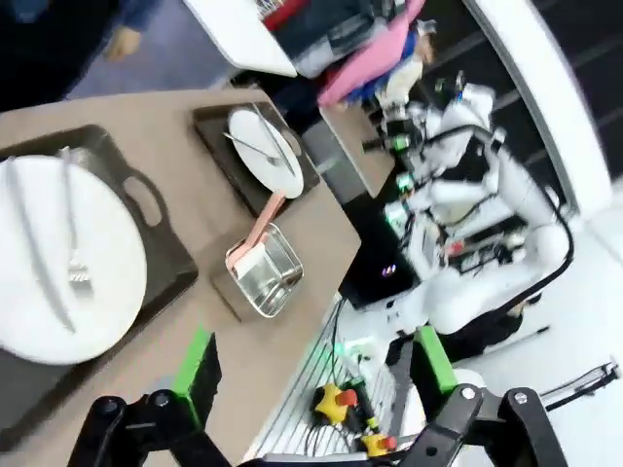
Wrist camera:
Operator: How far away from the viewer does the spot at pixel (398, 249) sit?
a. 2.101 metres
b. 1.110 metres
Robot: a
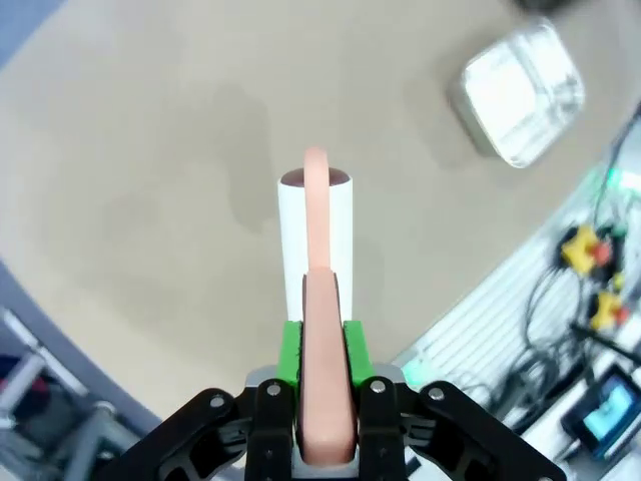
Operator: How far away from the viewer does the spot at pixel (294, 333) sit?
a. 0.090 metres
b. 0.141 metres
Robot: b
